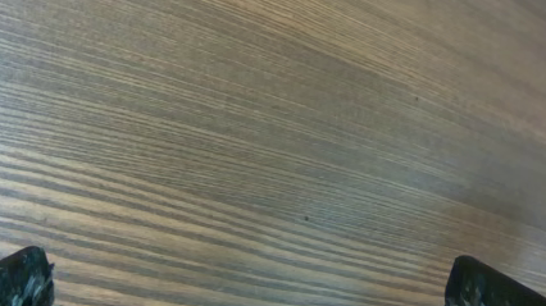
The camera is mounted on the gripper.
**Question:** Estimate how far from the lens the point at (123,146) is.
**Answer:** 213 millimetres

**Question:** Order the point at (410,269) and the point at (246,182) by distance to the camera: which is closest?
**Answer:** The point at (246,182)

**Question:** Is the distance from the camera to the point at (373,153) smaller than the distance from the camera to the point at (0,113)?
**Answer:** No

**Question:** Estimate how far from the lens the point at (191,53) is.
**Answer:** 243 millimetres

